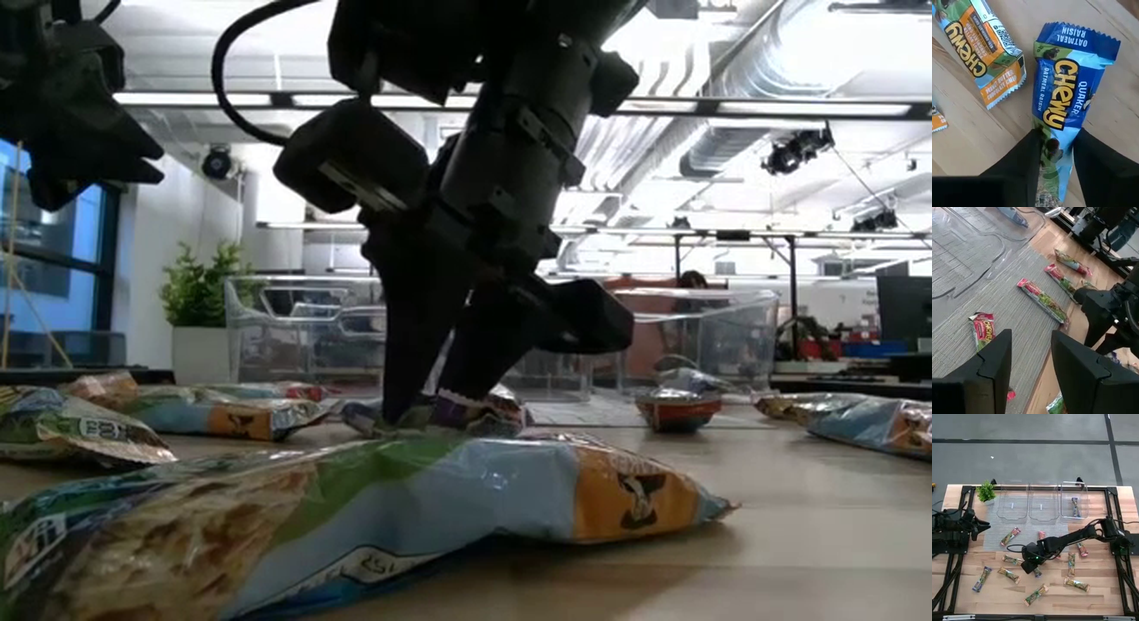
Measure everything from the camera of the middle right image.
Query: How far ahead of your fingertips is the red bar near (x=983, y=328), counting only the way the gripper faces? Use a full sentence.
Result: Along where the gripper points, the separation between its tips and the red bar near (x=983, y=328) is 17.5 cm.
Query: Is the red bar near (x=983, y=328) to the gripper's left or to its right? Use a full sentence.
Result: To center on the red bar near (x=983, y=328), the arm must translate left.
